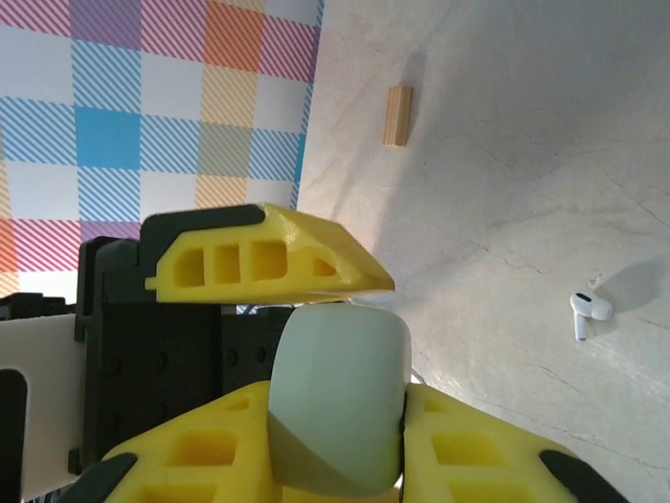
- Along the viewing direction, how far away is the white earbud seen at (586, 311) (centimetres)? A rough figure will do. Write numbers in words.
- Twenty-five centimetres
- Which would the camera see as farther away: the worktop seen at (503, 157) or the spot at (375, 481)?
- The worktop seen at (503, 157)
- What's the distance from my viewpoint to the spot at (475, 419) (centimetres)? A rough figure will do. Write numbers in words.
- Seven centimetres
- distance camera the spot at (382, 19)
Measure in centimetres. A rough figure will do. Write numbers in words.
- Forty-seven centimetres
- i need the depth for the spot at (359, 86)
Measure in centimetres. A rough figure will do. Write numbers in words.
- Fifty-two centimetres
